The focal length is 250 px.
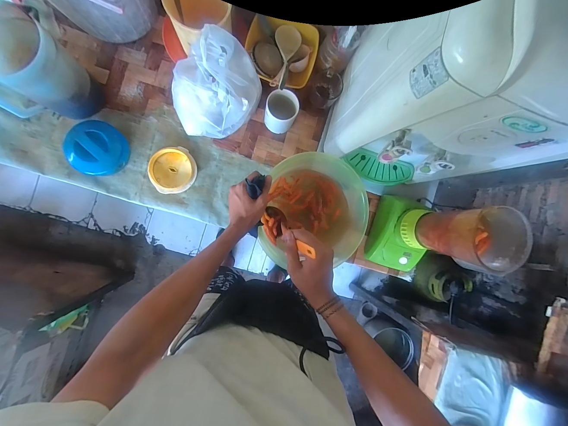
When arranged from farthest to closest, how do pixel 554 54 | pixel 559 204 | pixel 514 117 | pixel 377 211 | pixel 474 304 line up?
pixel 474 304, pixel 559 204, pixel 377 211, pixel 514 117, pixel 554 54

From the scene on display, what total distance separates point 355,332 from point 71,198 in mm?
1639

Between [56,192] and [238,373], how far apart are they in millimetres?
1605

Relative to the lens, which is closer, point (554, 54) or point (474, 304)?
point (554, 54)

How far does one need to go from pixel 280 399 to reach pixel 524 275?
1518 millimetres

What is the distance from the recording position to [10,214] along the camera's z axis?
131.7 centimetres

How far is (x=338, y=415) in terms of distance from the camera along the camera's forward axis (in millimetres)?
314

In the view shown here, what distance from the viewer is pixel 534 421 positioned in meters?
0.77

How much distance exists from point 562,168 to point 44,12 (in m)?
2.06

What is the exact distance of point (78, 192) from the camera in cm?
138.0

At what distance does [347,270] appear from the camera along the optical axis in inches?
62.48

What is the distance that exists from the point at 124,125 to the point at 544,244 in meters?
1.79

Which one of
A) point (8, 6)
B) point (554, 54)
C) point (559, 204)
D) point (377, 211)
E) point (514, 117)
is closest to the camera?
point (554, 54)

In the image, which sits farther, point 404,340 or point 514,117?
point 404,340

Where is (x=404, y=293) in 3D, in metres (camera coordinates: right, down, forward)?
(0.733, 0.493, 1.527)

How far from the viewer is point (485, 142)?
38.8 cm

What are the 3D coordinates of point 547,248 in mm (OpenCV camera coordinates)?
(1252, 170, 1192)

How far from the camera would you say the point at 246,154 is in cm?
69.7

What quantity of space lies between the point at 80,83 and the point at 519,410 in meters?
1.52

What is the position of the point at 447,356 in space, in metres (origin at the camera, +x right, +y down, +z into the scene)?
(0.536, 0.471, 0.821)

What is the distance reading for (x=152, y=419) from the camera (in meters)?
0.23

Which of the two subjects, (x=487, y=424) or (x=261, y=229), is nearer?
(x=261, y=229)

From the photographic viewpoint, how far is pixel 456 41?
27.4 cm
